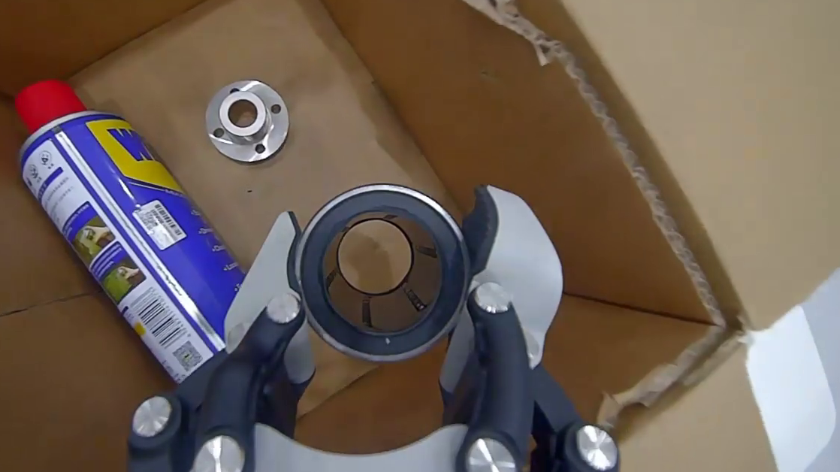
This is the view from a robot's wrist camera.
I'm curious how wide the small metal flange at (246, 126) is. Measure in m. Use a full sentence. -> The small metal flange at (246, 126) has a width of 0.057 metres.
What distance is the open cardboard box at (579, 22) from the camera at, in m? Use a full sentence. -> The range from the camera to the open cardboard box at (579, 22) is 0.107 metres.
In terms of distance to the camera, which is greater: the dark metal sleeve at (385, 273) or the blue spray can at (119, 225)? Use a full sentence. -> Between the blue spray can at (119, 225) and the dark metal sleeve at (385, 273), the one that lies farther from the camera is the dark metal sleeve.
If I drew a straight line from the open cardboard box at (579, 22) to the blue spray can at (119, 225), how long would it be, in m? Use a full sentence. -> The 3D distance between the open cardboard box at (579, 22) and the blue spray can at (119, 225) comes to 0.212 metres.
